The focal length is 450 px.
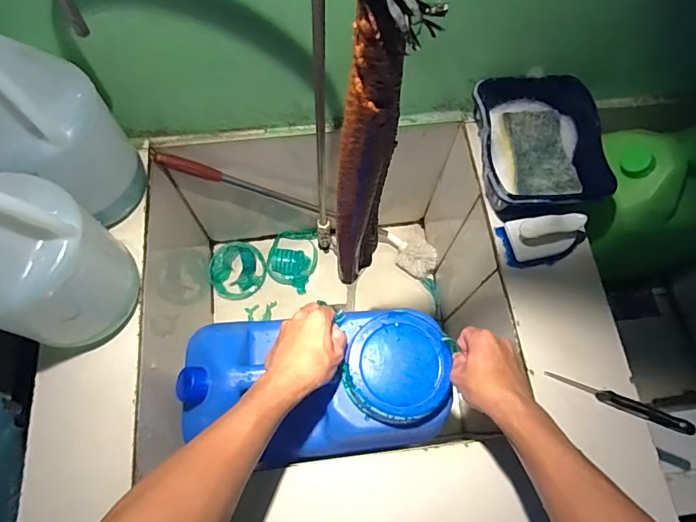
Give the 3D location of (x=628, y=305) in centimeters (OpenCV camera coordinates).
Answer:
(64.1, 10.2, 103.8)

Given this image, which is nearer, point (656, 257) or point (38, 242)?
point (38, 242)

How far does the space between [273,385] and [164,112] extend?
47.1 cm

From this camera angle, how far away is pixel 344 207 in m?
0.460

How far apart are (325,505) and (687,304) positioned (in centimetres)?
88.7

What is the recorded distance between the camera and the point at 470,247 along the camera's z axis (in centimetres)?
97.5

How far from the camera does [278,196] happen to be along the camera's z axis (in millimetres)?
837

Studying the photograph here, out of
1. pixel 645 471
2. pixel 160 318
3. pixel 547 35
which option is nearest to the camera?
pixel 645 471

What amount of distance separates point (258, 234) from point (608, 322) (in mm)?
740

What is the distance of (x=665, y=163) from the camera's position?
0.634 m

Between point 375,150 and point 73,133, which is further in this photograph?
point 73,133

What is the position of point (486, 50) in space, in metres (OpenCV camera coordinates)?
(0.190, -0.291, 0.627)

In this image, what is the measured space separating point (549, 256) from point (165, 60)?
0.578 m

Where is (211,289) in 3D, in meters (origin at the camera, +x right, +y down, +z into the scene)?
(-0.298, 0.062, 0.994)

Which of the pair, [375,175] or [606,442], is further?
[606,442]

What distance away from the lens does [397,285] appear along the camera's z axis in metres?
1.014

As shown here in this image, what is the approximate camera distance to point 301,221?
1.043 metres

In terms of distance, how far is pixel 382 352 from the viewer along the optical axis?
526 mm

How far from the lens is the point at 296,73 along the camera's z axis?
24.12 inches

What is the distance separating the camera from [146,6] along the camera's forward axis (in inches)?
20.48

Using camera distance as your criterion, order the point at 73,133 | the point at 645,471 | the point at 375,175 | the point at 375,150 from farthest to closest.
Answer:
the point at 645,471 > the point at 73,133 > the point at 375,175 > the point at 375,150

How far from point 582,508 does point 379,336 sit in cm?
25.7

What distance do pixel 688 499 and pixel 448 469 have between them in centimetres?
40.1
